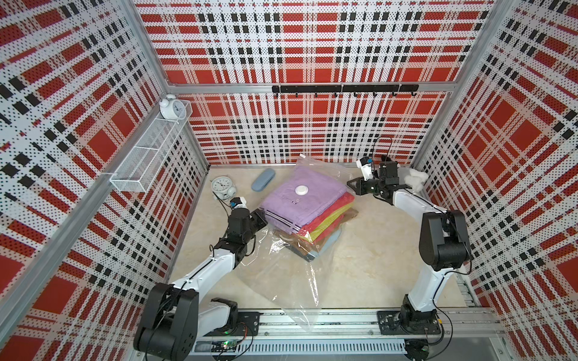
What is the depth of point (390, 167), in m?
0.766
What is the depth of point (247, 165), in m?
1.292
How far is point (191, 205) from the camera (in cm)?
113.2
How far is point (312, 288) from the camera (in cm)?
75.4
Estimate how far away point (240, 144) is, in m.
1.187
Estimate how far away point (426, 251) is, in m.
0.541
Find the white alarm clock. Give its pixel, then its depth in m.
(173, 109), 0.817 m
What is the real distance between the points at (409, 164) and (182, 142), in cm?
121.7
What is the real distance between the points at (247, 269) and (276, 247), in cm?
14.3
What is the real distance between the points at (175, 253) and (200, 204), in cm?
23.8
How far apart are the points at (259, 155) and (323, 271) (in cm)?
74.1
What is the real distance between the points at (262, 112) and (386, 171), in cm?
62.3
